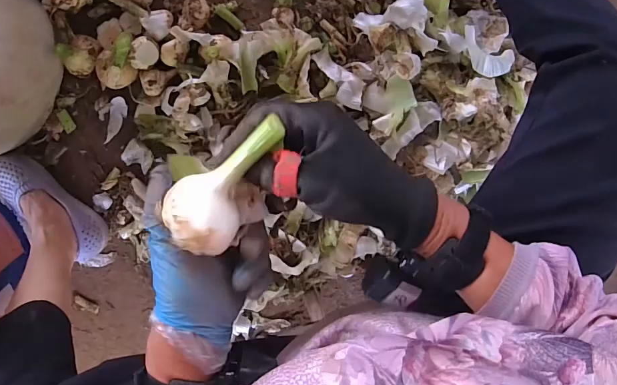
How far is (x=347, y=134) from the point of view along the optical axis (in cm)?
24.2

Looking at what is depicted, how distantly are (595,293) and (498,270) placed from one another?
8.5 cm

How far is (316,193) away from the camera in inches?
9.26

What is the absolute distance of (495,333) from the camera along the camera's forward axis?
22.1 centimetres

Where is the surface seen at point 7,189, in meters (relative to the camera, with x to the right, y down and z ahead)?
(-0.460, -0.017, 0.505)

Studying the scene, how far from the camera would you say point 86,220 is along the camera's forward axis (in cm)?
53.9

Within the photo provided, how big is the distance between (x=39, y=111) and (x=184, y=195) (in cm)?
40.7

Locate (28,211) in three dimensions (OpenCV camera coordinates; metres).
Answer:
(-0.397, 0.019, 0.485)

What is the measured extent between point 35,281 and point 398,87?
20.14 inches

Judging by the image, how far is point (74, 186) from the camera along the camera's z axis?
563 millimetres

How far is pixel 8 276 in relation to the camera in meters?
0.456

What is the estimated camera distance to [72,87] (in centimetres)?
51.7

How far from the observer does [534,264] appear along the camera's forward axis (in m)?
0.249

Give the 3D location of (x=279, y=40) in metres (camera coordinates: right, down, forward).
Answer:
(-0.035, -0.197, 0.503)

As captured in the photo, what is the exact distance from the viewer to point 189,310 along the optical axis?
0.253 meters
